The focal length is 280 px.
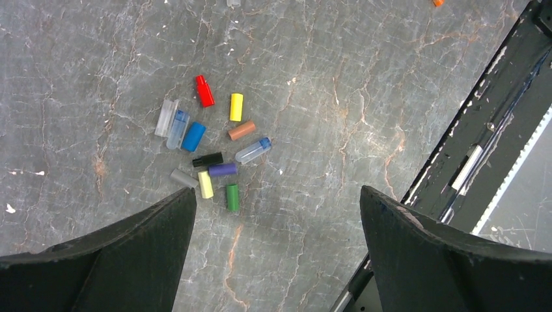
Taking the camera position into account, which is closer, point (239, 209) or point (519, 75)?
point (239, 209)

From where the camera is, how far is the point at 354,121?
0.352m

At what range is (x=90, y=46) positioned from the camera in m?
0.290

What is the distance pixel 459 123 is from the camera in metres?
0.380

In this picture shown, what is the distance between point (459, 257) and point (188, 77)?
30.6 centimetres

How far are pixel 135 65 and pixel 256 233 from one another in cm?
23.4

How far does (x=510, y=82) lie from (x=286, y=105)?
32.2cm

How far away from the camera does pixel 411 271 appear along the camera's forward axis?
89 millimetres

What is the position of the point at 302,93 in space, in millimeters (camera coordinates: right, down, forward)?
(26, -75, 336)

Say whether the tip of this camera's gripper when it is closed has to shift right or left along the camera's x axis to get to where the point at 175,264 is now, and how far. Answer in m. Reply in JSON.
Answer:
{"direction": "left", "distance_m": 0.043}

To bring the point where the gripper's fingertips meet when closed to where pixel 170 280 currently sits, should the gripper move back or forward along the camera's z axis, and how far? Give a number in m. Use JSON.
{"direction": "back", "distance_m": 0.036}

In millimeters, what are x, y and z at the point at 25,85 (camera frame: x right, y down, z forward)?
(-258, -73, 283)

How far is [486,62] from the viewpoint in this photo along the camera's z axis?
37.9 centimetres

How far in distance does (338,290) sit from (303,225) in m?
0.104

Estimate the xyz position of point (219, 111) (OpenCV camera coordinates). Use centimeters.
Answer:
(-7.0, -5.2, 32.0)

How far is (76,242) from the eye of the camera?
0.080 meters

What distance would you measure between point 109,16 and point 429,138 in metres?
0.405

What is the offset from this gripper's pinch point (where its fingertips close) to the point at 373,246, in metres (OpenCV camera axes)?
(0.044, 0.022, -0.023)

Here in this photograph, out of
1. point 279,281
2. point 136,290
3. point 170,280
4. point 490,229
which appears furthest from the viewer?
point 490,229

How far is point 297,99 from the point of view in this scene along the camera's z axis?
0.336 meters

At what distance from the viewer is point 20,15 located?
277mm

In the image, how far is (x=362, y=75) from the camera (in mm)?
348

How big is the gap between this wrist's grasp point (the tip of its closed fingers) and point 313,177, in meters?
0.204

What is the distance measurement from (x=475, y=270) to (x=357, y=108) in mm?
308

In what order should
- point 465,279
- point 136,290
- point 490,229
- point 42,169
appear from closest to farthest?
point 465,279, point 136,290, point 42,169, point 490,229

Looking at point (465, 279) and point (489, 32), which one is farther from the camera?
point (489, 32)

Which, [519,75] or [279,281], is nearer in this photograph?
[279,281]
